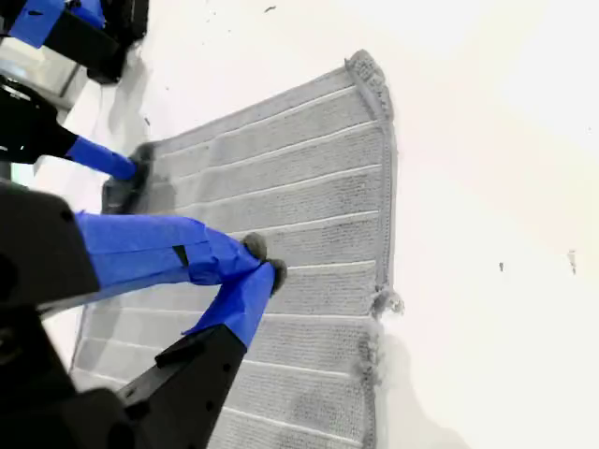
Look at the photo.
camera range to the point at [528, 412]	14.6 centimetres
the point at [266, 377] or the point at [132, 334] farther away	the point at [132, 334]
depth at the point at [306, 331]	21.3 centimetres
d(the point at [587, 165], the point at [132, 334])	29.7 centimetres
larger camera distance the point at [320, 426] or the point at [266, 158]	the point at [266, 158]
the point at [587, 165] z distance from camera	14.7 centimetres
